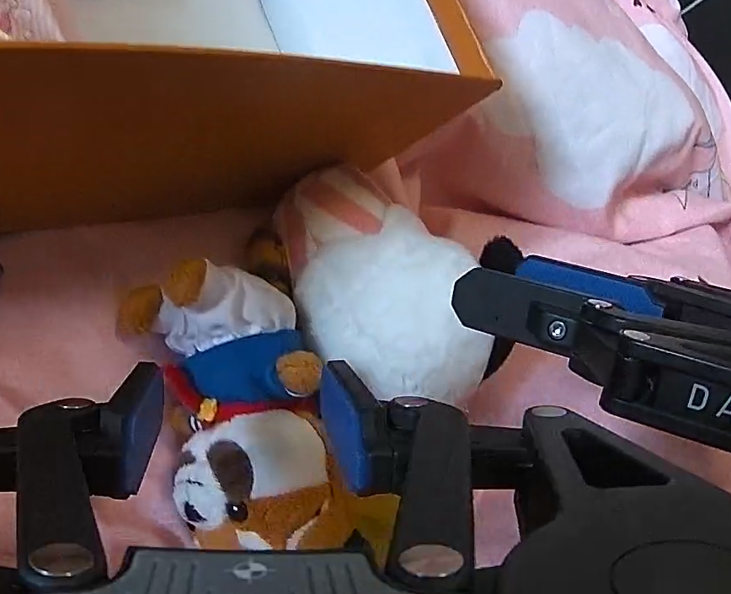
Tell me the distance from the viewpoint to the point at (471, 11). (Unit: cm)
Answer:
32.0
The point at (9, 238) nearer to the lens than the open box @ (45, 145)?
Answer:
nope
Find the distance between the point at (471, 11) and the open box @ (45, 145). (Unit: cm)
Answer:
25.0
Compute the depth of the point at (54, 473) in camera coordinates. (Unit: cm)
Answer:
7.5
